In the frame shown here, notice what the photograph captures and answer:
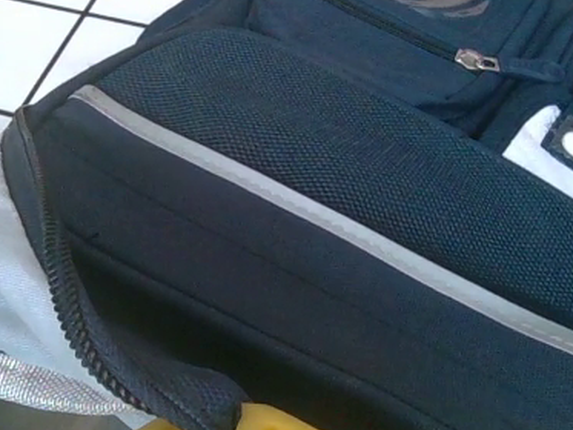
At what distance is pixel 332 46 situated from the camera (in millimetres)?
279

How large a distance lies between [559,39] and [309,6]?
0.389 feet

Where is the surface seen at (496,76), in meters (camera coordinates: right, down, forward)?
(0.091, -0.061, 0.279)

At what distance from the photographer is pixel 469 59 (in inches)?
10.88

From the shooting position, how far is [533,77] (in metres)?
0.283

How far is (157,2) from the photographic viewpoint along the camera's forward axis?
0.423 meters

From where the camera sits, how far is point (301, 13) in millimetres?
286

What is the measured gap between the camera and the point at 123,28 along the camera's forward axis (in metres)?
0.408

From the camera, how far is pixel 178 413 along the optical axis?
0.260 feet

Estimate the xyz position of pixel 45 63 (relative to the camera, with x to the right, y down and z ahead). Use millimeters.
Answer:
(-160, -100, 386)

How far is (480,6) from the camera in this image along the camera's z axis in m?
0.297

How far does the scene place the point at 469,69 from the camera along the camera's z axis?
0.274 meters

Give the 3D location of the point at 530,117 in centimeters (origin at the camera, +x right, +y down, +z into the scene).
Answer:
(10.4, -4.2, 27.4)
